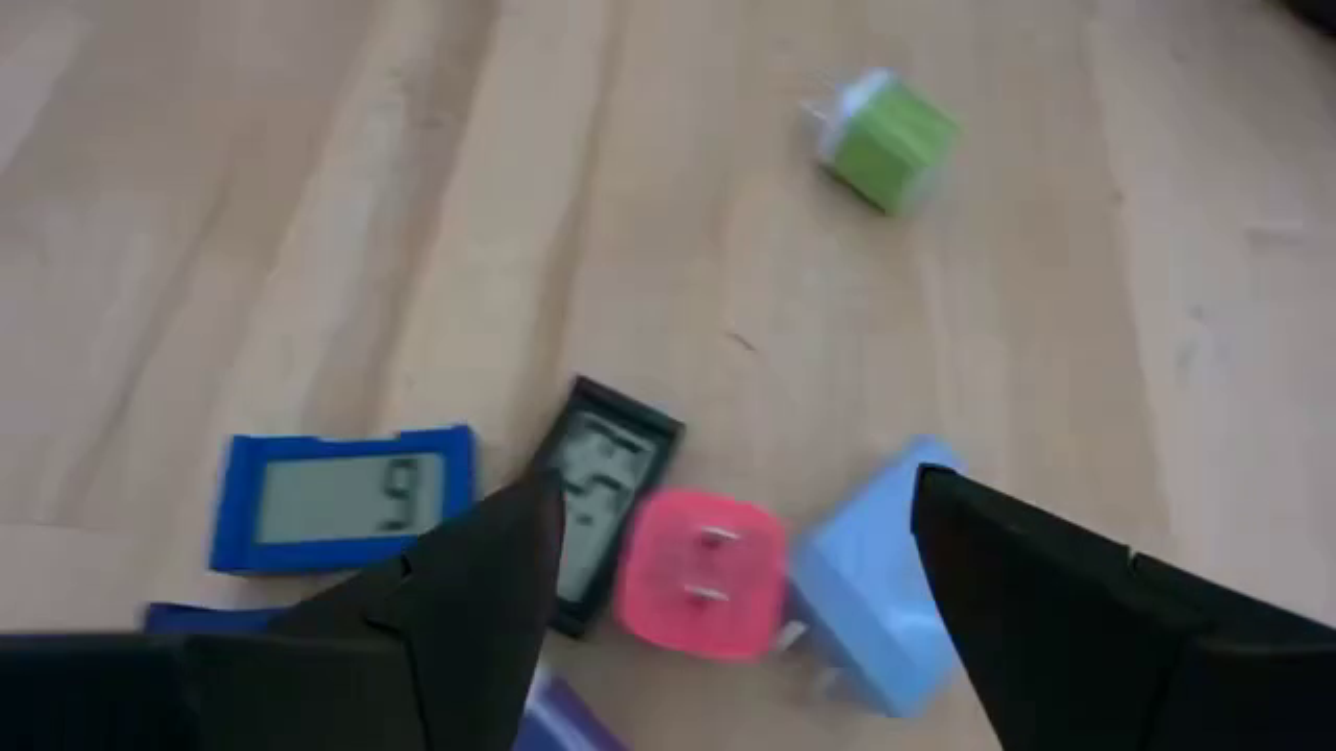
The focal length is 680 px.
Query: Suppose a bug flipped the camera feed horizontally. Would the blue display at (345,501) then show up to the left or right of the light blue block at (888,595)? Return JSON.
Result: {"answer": "right"}
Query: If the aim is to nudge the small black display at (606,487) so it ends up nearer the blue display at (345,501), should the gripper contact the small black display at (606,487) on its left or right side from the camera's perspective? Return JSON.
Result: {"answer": "right"}
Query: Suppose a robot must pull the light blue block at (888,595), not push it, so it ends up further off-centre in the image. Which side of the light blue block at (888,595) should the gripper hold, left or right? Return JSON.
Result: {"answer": "right"}
